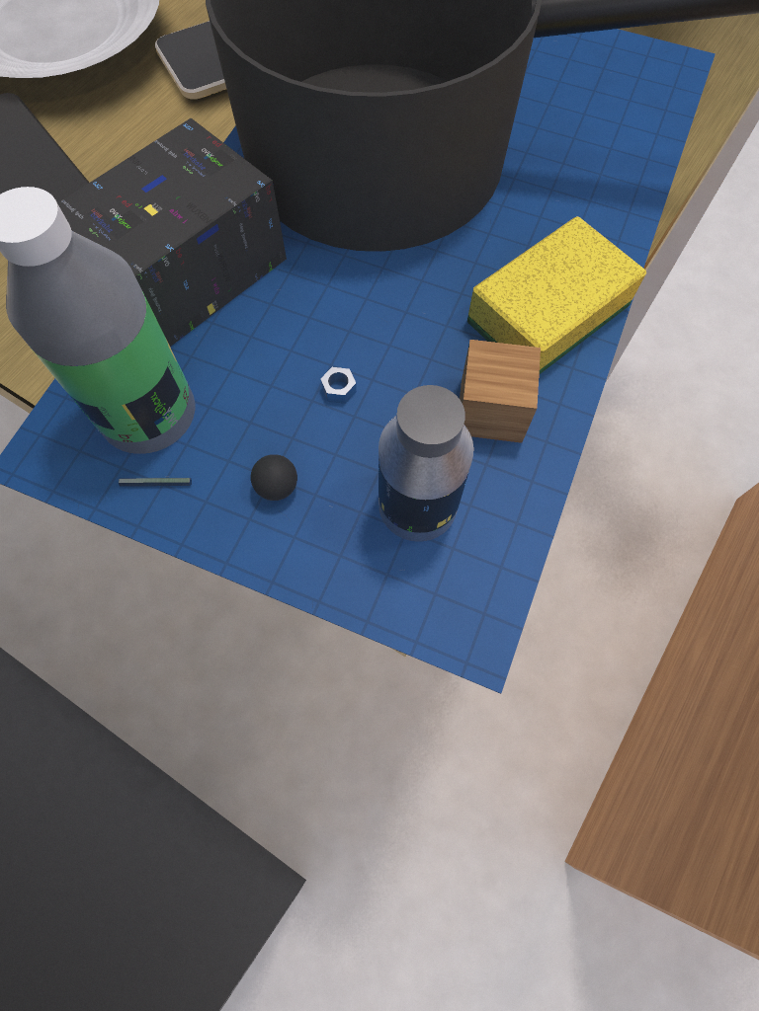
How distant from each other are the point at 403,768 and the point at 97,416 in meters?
0.914

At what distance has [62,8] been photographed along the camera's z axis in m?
0.553

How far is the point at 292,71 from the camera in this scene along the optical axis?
0.504 meters

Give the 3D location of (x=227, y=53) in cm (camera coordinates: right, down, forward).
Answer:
(-8.7, -25.8, 37.0)

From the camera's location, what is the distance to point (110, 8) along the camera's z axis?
0.553 meters

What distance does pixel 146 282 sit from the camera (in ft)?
1.221

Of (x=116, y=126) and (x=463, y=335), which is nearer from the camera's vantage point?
(x=463, y=335)

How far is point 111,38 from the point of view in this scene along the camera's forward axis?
0.533 m

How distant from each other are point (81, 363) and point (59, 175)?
0.843 ft

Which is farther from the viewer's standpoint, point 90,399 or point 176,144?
point 176,144

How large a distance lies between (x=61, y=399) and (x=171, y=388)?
9.4 centimetres

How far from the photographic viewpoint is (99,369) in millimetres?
314

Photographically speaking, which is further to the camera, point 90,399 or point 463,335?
point 463,335

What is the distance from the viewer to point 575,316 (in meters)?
0.393

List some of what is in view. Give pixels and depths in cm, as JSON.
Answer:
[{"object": "sponge", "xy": [555, 292], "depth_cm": 39.9}]

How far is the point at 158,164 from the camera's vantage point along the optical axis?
1.295 feet

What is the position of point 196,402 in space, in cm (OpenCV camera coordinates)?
(-11.5, -6.5, 40.8)

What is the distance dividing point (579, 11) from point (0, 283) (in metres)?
0.406
